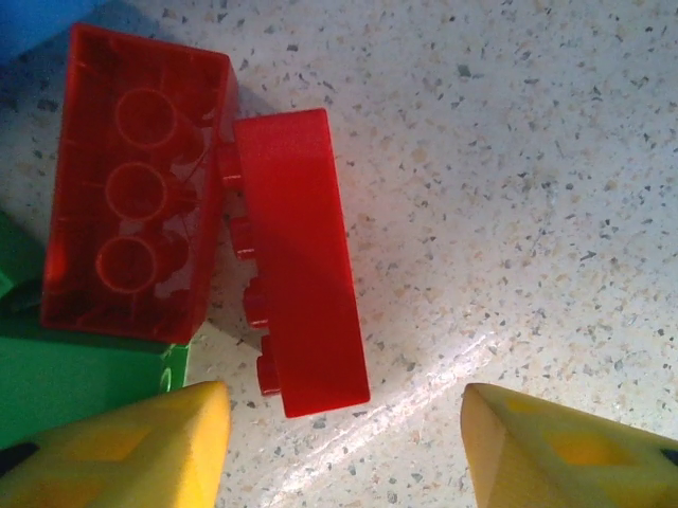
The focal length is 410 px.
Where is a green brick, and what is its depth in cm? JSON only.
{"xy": [74, 375], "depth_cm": 8.2}
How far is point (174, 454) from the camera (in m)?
0.07
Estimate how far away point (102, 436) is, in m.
0.07
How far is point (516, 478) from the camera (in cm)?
6.5
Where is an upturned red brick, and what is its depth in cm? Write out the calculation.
Position in the image: (132, 191)
Edges: (120, 334), (157, 40)
Apparent span = sqrt((157 - 120)**2 + (334 - 40)**2) = 296 px
Real span ~ 6.3 cm
Distance = focal length * real span / apparent span = 410 * 6.3 / 296 = 8.7 cm
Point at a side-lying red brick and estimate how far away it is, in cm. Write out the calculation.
Position in the image: (298, 255)
Edges: (270, 114), (316, 413)
Apparent span = sqrt((316 - 270)**2 + (413 - 114)**2) = 303 px
Real span ~ 6.3 cm
Distance = focal length * real span / apparent span = 410 * 6.3 / 303 = 8.5 cm
